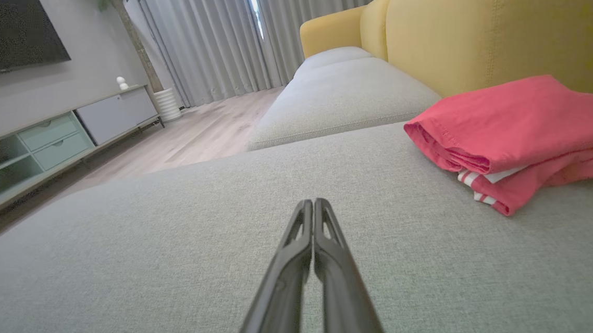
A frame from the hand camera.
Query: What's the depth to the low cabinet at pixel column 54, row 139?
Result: about 1.91 m
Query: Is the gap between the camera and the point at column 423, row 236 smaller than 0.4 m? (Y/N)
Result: Y
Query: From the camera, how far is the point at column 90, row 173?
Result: about 2.13 m
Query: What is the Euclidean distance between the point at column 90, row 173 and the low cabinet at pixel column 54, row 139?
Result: about 0.35 m
